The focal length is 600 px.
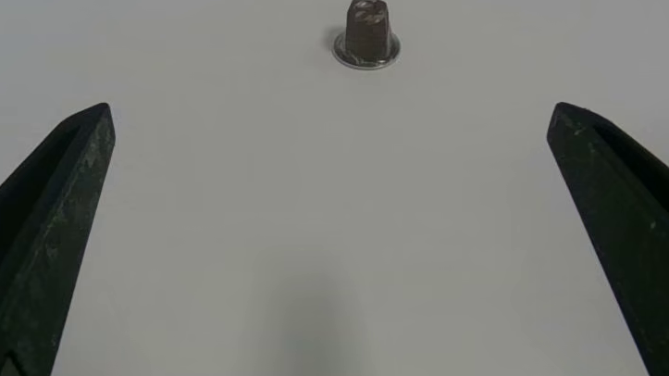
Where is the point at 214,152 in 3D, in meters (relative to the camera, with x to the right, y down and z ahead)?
(-0.057, -0.017, 0.278)

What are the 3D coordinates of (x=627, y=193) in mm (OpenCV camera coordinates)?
(47, 1, 101)

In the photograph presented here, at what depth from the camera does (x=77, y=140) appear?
104 millimetres

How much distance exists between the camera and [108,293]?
23.3 cm

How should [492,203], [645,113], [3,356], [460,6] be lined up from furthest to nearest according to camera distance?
[460,6], [645,113], [492,203], [3,356]

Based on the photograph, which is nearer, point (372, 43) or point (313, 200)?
point (313, 200)

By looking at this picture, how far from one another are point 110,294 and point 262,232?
65mm

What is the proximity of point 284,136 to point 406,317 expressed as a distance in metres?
0.105

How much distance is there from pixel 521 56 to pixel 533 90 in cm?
2.6

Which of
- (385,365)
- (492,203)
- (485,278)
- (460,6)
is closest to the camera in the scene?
(385,365)

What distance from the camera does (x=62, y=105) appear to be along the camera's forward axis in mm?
300

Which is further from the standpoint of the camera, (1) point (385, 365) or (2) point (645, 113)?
(2) point (645, 113)

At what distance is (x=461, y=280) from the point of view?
0.774ft

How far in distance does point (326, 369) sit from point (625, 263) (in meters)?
0.133

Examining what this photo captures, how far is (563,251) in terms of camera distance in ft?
0.800

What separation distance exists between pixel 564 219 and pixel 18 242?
220 millimetres

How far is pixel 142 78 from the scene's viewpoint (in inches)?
12.32

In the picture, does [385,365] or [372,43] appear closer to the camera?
[385,365]

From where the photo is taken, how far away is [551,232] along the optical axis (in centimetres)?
24.9

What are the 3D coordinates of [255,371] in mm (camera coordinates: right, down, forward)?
(-28, 64, 214)

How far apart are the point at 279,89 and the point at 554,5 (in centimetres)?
16.8

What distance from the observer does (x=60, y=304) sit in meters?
0.090

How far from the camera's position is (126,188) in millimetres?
265
